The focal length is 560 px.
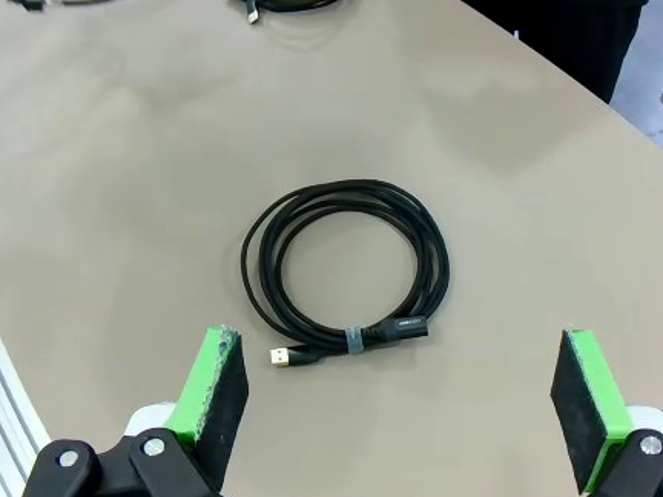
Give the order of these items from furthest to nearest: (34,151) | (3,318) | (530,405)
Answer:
(34,151), (3,318), (530,405)

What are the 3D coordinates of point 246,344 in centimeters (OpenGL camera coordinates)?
(-6.5, -7.2, -41.2)

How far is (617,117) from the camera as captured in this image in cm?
51.3

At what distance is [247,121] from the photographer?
517 millimetres

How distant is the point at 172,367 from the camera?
405mm

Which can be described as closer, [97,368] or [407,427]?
[407,427]

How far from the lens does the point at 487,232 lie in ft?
1.481

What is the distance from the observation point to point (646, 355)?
1.291 feet

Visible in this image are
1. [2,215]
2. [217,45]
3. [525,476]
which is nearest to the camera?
[525,476]

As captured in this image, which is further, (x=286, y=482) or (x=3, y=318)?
(x=3, y=318)

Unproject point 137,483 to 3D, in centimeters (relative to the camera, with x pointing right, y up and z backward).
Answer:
(-3.7, -4.3, -9.3)

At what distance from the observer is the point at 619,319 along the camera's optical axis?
409 millimetres

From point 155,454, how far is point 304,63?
1.687 feet

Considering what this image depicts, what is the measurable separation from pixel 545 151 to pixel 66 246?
1.471ft

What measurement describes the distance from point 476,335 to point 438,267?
0.200 feet

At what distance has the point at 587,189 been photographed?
1.544 feet

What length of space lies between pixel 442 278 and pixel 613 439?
0.332 meters

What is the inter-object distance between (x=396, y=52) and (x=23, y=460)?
23.37 inches

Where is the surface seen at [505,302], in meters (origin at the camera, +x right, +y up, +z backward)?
(0.137, -0.043, -0.421)

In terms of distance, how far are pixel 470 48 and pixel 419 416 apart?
392 millimetres

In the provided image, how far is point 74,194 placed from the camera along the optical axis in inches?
19.09

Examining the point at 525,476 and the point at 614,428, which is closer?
the point at 614,428

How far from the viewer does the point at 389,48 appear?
0.561 metres
